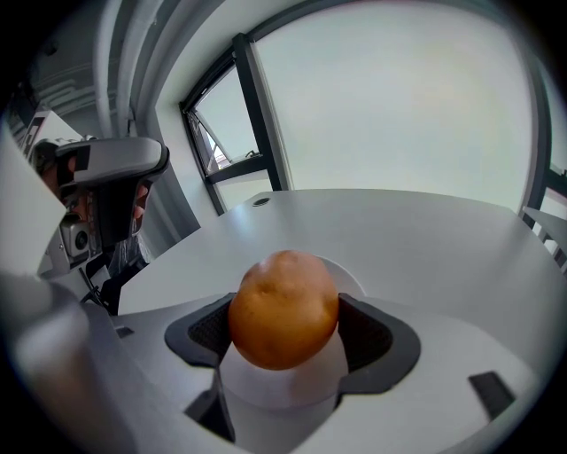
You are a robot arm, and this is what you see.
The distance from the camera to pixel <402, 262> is 12.8 centimetres.
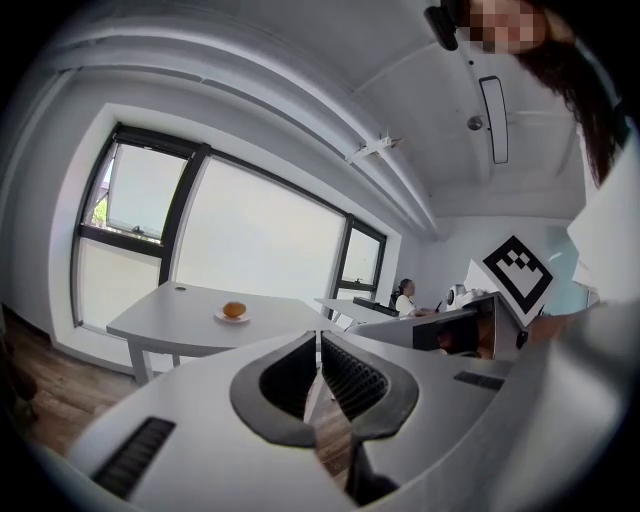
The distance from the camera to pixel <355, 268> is 203.2 centimetres.
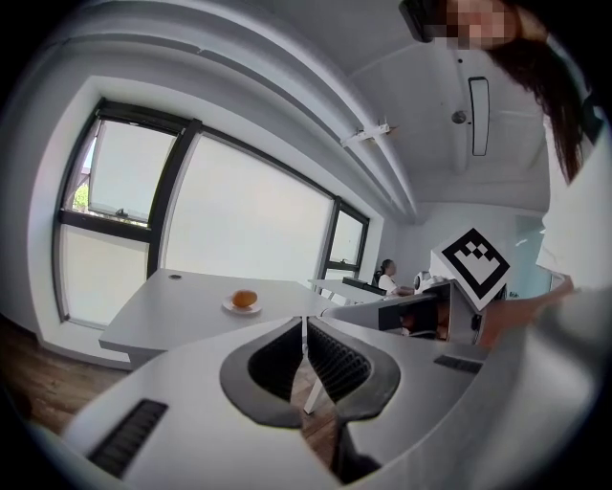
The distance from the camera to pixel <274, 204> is 131.3 centimetres.
